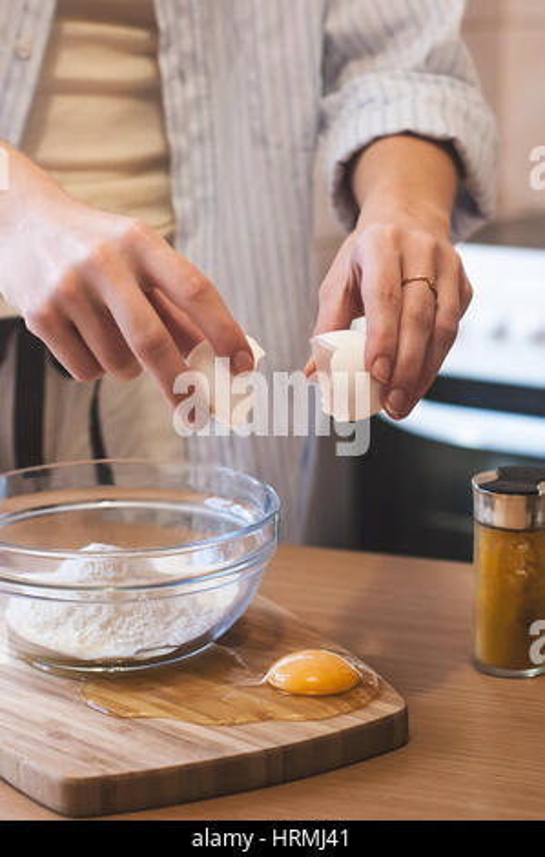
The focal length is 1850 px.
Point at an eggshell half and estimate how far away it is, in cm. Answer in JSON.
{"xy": [345, 376], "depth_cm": 81.5}
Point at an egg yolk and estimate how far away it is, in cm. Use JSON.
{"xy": [312, 673], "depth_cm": 79.9}
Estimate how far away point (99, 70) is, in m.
1.025
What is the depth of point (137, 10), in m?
1.033
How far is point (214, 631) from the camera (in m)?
0.833
